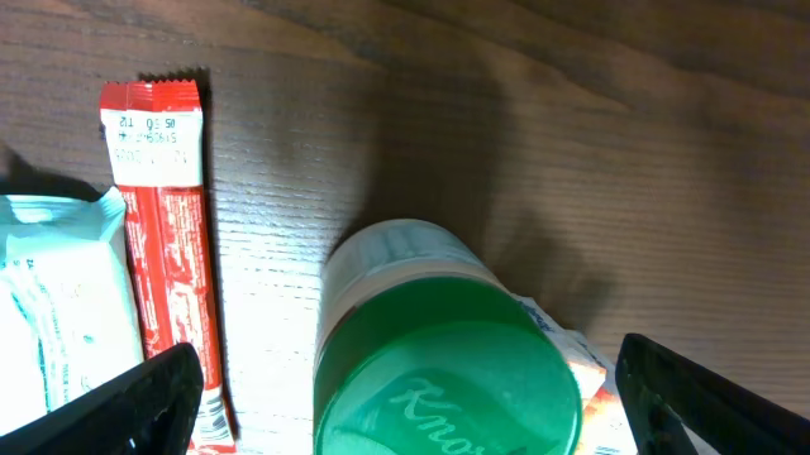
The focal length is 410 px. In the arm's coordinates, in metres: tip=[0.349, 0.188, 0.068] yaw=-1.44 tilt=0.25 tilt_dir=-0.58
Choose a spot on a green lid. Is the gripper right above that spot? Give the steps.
Green lid: pixel (446, 379)
Spot straight below the gripper: (400, 376)
Gap right in the image ≈ 0.009 m
Gap up in the image ≈ 0.004 m
Image right, in the arm's axes = (cos(yaw), sin(yaw)) = (cos(-1.44), sin(-1.44)) = (0.130, -0.991)
Image up, in the arm's axes = (-sin(yaw), cos(yaw)) = (0.991, 0.130)
Move = gap right · image right + gap up · image up = 0.009 · (0.130, -0.991) + 0.004 · (0.991, 0.130) = (0.005, -0.008) m
New position = tip + move = (0.349, 0.188) + (0.005, -0.008) = (0.354, 0.180) m
Distance to move = √(0.005² + (-0.008)²) = 0.009 m
Lined up (within 0.02 m)? 0.009 < 0.02, so yes
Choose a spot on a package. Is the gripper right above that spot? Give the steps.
Package: pixel (68, 316)
Spot straight below the gripper: (400, 376)
Gap right in the image ≈ -0.104 m
Gap up in the image ≈ -0.008 m, after correcting for the viewing angle (in raw pixels, the point is above the landing spot)
Image right, in the arm's axes = (cos(yaw), sin(yaw)) = (cos(-1.44), sin(-1.44)) = (0.130, -0.991)
Image up, in the arm's axes = (-sin(yaw), cos(yaw)) = (0.991, 0.130)
Move = gap right · image right + gap up · image up = -0.104 · (0.130, -0.991) + (-0.008) · (0.991, 0.130) = (-0.021, 0.102) m
New position = tip + move = (0.349, 0.188) + (-0.021, 0.102) = (0.328, 0.290) m
Distance to move = √((-0.021)² + 0.102²) = 0.104 m
Lined up (within 0.02 m)? 0.104 ≥ 0.02, so no
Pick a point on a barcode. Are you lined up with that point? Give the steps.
Barcode: pixel (211, 430)
Spot straight below the gripper: (400, 376)
Gap right in the image ≈ -0.069 m
Gap up in the image ≈ -0.069 m
Image right, in the arm's axes = (cos(yaw), sin(yaw)) = (cos(-1.44), sin(-1.44)) = (0.130, -0.991)
Image up, in the arm's axes = (-sin(yaw), cos(yaw)) = (0.991, 0.130)
Move = gap right · image right + gap up · image up = -0.069 · (0.130, -0.991) + (-0.069) · (0.991, 0.130) = (-0.077, 0.059) m
New position = tip + move = (0.349, 0.188) + (-0.077, 0.059) = (0.272, 0.247) m
Distance to move = √((-0.077)² + 0.059²) = 0.097 m
Lined up (within 0.02 m)? 0.097 ≥ 0.02, so no
